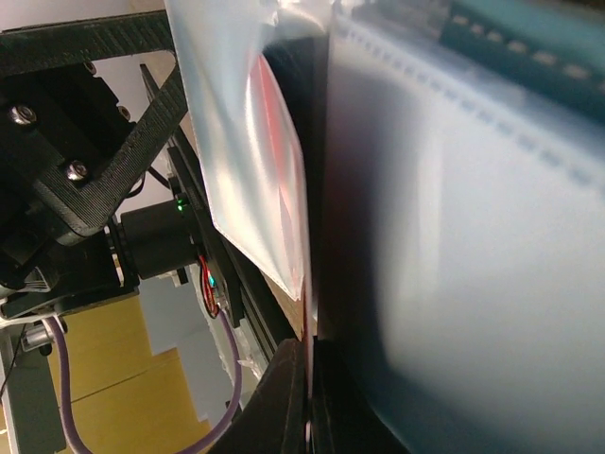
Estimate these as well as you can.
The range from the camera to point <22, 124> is 4.3in.
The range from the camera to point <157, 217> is 12.4in.
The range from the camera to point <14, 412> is 26.0in.
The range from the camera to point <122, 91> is 21.1in.
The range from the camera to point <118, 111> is 6.0in.
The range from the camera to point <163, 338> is 141.9in.
